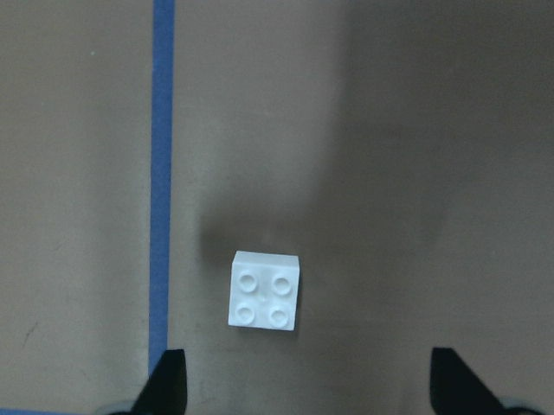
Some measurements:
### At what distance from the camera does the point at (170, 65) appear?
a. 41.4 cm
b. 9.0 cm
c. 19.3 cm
c. 19.3 cm

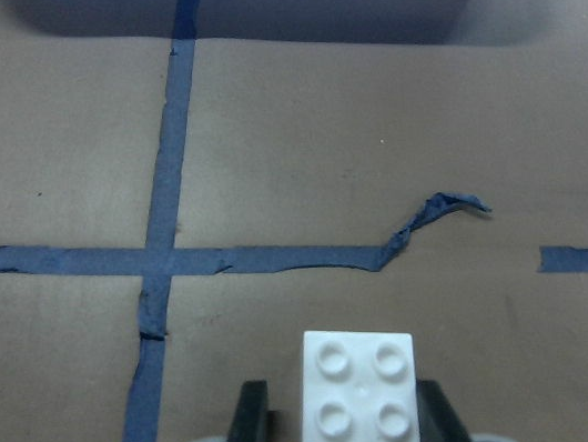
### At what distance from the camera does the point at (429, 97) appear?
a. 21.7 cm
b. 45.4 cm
a. 21.7 cm

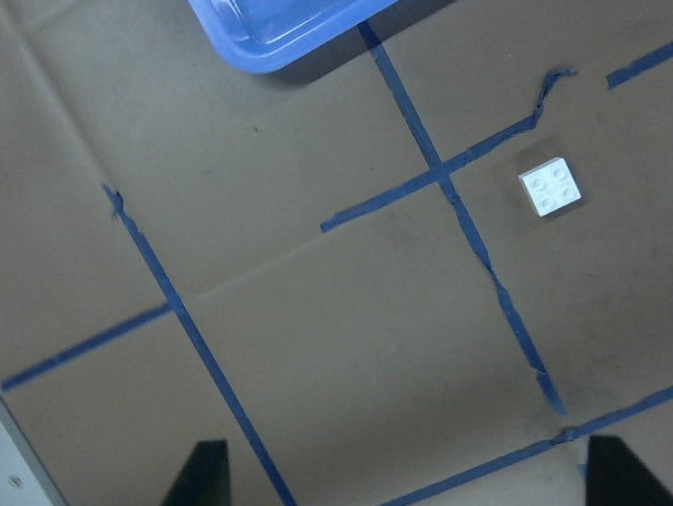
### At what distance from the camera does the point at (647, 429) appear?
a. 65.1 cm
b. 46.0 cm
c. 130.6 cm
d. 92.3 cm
b. 46.0 cm

